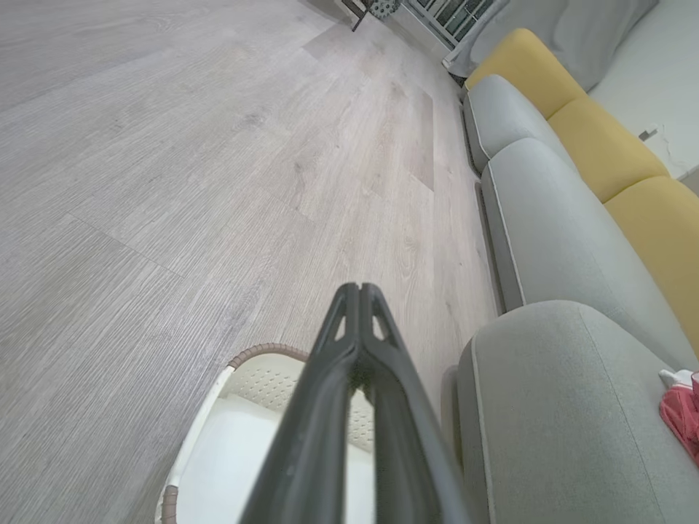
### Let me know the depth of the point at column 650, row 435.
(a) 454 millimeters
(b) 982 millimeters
a

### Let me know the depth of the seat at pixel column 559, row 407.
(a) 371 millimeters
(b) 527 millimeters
b

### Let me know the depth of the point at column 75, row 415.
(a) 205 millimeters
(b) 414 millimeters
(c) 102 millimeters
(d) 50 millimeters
b

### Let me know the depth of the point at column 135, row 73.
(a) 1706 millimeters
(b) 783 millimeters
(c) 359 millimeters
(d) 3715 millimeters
b

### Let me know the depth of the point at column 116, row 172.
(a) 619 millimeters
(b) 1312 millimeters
a

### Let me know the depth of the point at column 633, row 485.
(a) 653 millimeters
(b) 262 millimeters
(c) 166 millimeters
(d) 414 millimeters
d

